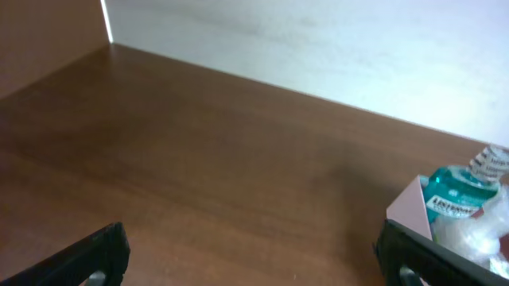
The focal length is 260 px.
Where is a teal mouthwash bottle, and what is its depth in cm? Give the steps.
Position in the image: (464, 186)
Opposite edges: (459, 166), (478, 209)
Size in the image = sqrt((478 - 459)**2 + (209 - 166)**2) = 47 px
True size ~ 5.8 cm
Depth = focal length * true size / size in the image = 260 * 5.8 / 47 = 32.1 cm
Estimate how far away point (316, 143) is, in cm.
53.2
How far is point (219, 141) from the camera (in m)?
0.49
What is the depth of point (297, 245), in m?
0.36
